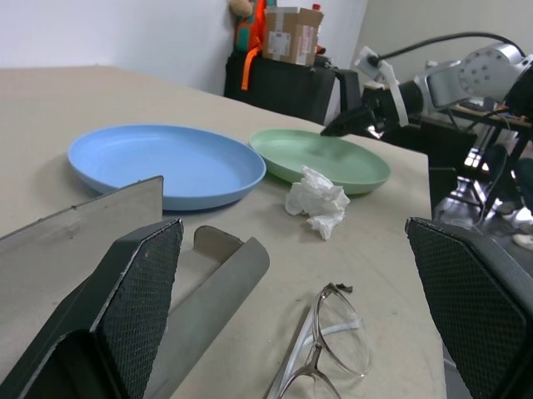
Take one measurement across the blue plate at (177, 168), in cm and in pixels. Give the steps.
Real size ≈ 18.4 cm
Edges: (70, 162), (264, 173)
Size in pixels = √((264 − 70)² + (173 − 162)²) = 194 px
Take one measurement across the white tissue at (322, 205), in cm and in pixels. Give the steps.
Real size ≈ 5.7 cm
Edges: (292, 187), (343, 219)
Size in pixels = √((343 − 292)² + (219 − 187)²) = 60 px
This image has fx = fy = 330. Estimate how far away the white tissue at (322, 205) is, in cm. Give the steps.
Distance = focal length × real size / size in pixels = 330 × 5.7 / 60 = 31.4 cm
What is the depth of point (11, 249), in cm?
14.3
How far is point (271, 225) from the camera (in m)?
0.290
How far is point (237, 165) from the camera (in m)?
0.380
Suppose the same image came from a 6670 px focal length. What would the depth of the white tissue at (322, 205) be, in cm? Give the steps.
Distance = focal length × real size / size in pixels = 6670 × 5.7 / 60 = 633.6 cm
